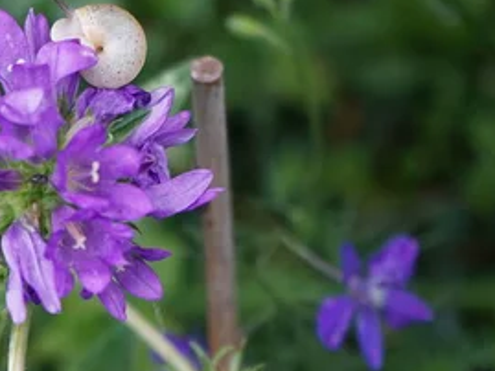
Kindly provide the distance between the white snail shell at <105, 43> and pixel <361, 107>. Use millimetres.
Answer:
340 millimetres
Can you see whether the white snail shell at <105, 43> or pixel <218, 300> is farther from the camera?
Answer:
pixel <218, 300>
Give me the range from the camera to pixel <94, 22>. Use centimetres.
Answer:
31.8 centimetres
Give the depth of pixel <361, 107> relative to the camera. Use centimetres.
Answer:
64.3 centimetres
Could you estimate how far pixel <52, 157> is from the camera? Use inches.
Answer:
12.2 inches
